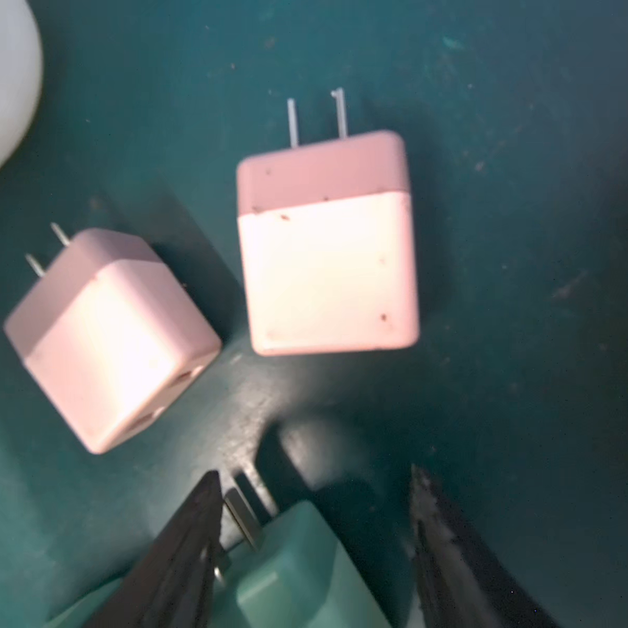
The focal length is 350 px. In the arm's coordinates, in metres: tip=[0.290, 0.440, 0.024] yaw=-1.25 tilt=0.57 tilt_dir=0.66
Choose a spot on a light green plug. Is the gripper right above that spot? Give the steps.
Light green plug: at (295, 576)
Spot straight below the gripper: (330, 487)
Offset right in the image ≈ -0.004 m
Offset up in the image ≈ -0.009 m
Image right, in the arm's axes = (cos(yaw), sin(yaw)) = (cos(-1.25), sin(-1.25)) = (0.315, -0.949)
Image up, in the arm's axes = (-sin(yaw), cos(yaw)) = (0.949, 0.315)
Move = offset right × image right + offset up × image up = -0.004 × (0.315, -0.949) + (-0.009) × (0.949, 0.315) = (-0.010, 0.001) m
Goal = tip + move = (0.290, 0.440) + (-0.010, 0.001) = (0.280, 0.441) m
Length of the move = √((-0.010)² + 0.001²) = 0.010 m
Lined up (within 0.02 m)? 0.010 < 0.02, so yes
